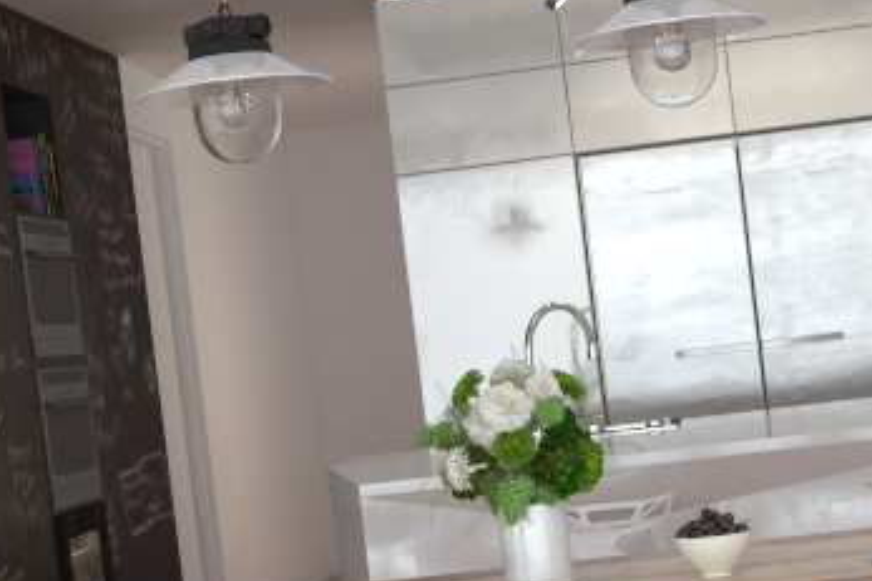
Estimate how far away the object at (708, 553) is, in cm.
411.6
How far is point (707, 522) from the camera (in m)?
4.067
